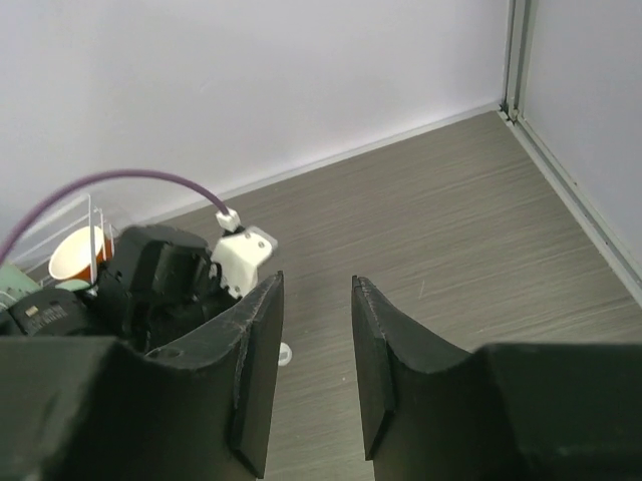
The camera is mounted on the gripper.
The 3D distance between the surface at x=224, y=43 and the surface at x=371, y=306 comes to 60cm.
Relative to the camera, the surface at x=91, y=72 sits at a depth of 60cm.
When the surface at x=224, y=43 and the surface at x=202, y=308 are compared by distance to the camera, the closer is the surface at x=202, y=308.
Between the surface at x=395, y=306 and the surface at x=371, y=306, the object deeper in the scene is the surface at x=395, y=306.
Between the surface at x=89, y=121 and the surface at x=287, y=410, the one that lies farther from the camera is the surface at x=89, y=121.
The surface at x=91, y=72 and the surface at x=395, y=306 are 58cm apart.
